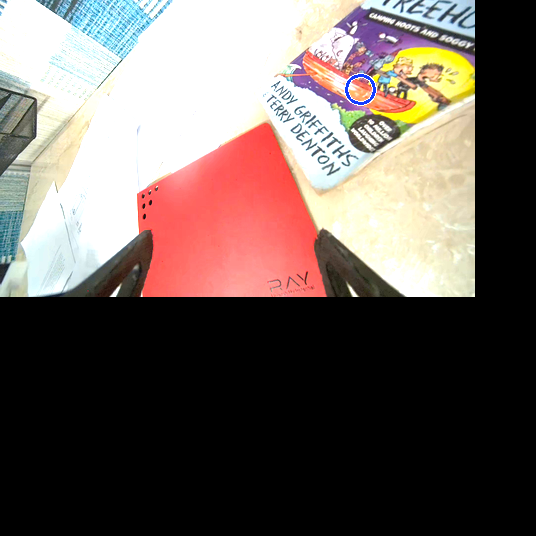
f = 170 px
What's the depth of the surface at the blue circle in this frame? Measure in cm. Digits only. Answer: 15
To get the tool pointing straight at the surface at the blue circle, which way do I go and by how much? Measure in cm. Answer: 11 right, then 6 up
